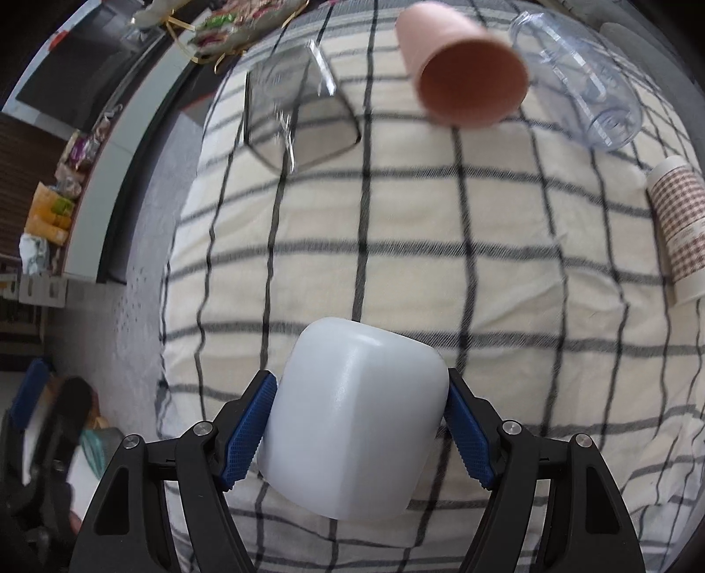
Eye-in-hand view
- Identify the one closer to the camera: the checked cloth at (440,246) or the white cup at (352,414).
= white cup
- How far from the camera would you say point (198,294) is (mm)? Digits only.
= 182
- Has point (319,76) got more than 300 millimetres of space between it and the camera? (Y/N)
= N
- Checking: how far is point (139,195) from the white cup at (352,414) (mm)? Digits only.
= 1626
